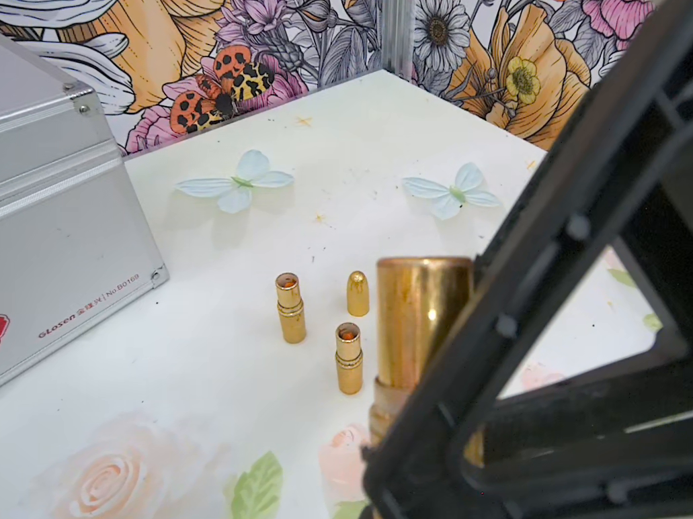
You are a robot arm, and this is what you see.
The point at [275, 143] has a depth from the camera of 0.607 m.
Seen from the camera, the point at [247, 34] lies at a depth of 0.642 m.
As the crow flies, the point at [275, 143] to the point at [118, 375] is 0.330 m.
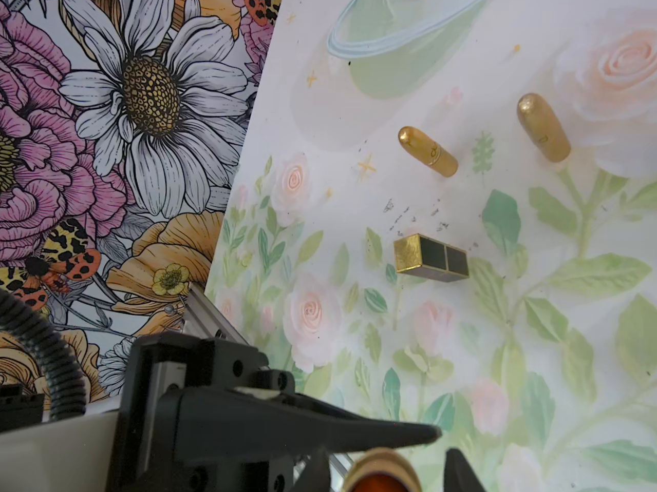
The point at [293, 77] has a depth from the camera of 0.554 m.
Seen from the camera, the point at [341, 31] lies at a depth of 0.480 m.
As the crow flies, the point at [341, 31] to the point at [567, 33] is 0.302 m.
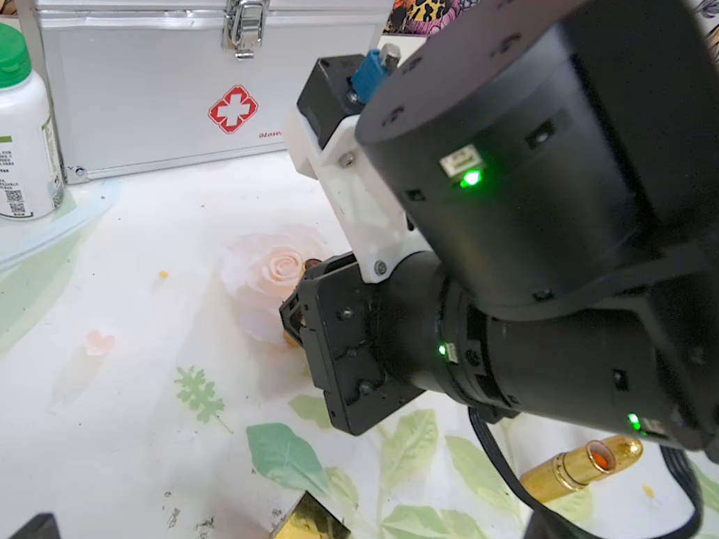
The point at [637, 78] has a depth from the camera of 0.094 m.
Seen from the camera, the point at [502, 342] lies at a depth of 0.156 m.
As the crow flies, the point at [238, 491] to the point at [251, 32] is 0.270 m.
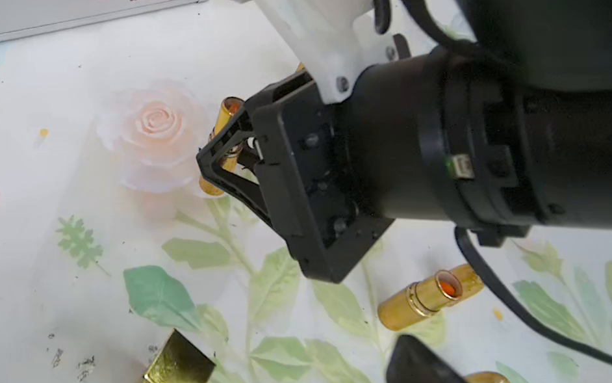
The point at [433, 343] has a depth from the camera of 0.345 m.
Seen from the camera, the point at [188, 235] lies at a depth of 0.299 m.
As the crow flies, the point at [177, 149] to the point at [311, 194] is 0.195 m.
